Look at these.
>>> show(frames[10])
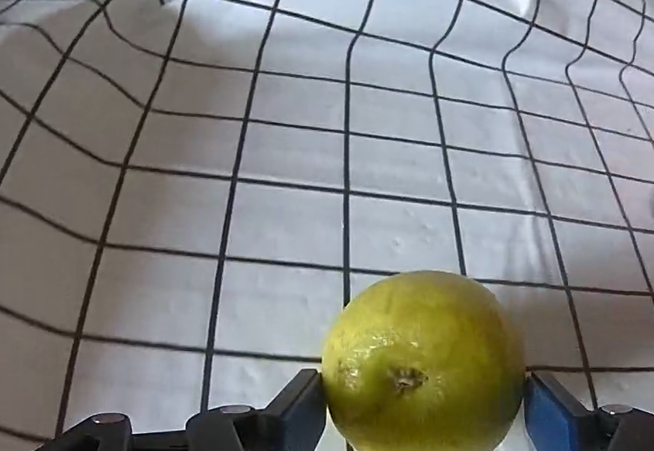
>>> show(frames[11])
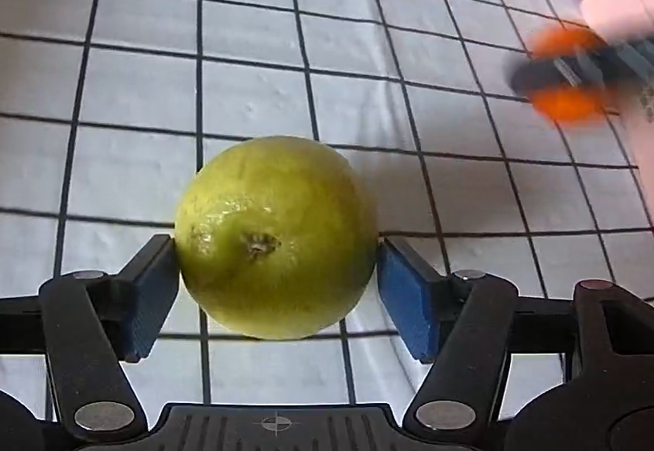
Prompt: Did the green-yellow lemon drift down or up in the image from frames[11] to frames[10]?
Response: Down

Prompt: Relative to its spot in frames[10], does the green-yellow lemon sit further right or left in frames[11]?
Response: Left

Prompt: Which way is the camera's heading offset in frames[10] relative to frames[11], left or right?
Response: Left

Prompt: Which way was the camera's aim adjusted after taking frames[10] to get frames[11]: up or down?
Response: Down

